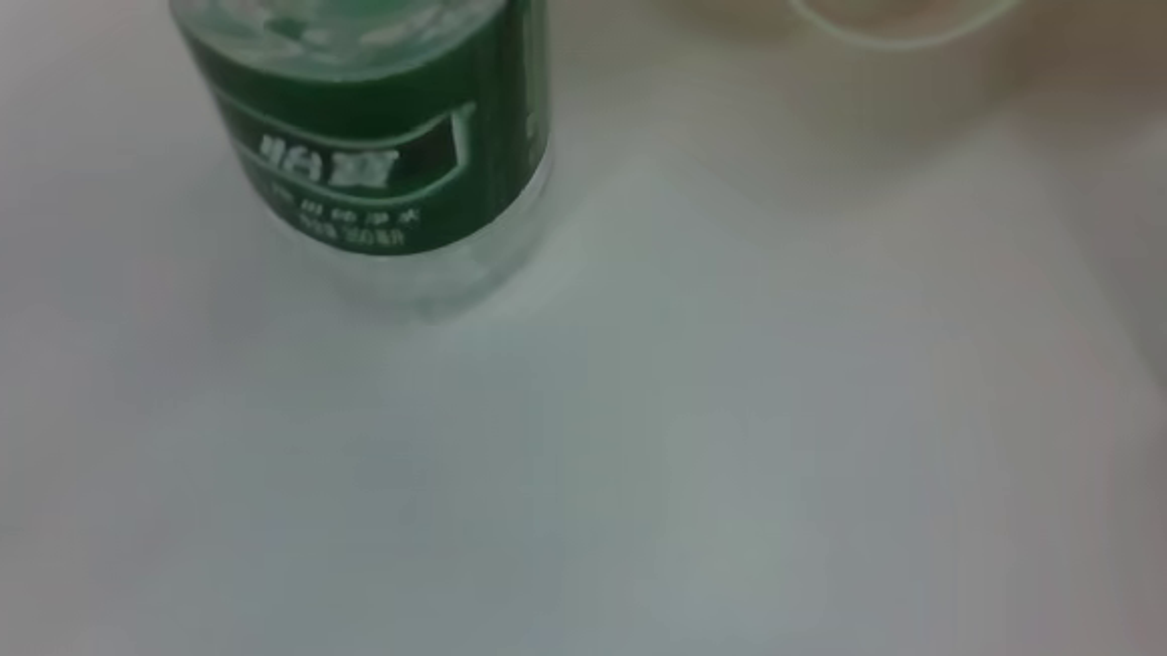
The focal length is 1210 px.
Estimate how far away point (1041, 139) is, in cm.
25.7
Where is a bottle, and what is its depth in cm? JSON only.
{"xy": [387, 121], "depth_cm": 18.5}
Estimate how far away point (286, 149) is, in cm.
19.5
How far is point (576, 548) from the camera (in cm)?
23.6
